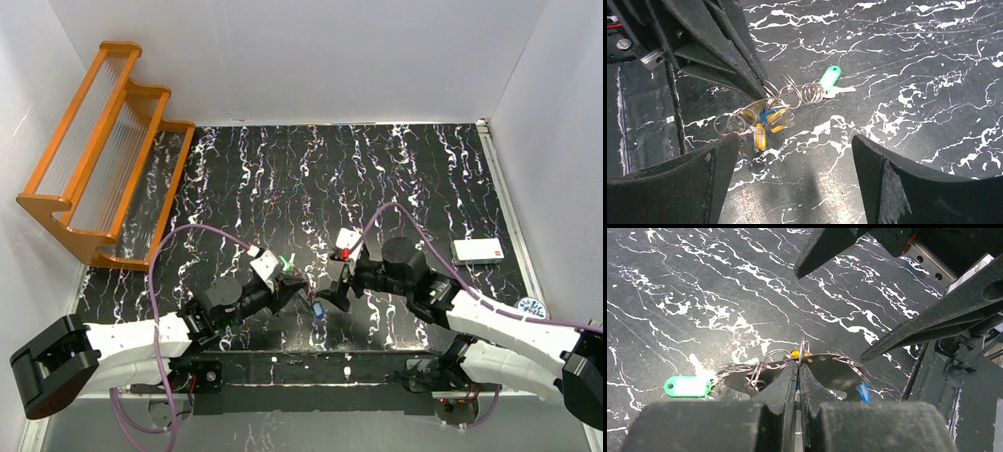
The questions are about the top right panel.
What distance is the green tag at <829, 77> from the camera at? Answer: 31.0cm.
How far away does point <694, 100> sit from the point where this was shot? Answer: 28.9cm.
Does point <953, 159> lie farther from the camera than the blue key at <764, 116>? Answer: Yep.
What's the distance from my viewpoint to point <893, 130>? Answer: 29.1cm.
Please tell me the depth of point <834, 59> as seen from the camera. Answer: 32.5cm.
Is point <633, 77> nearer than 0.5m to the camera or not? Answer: Yep.
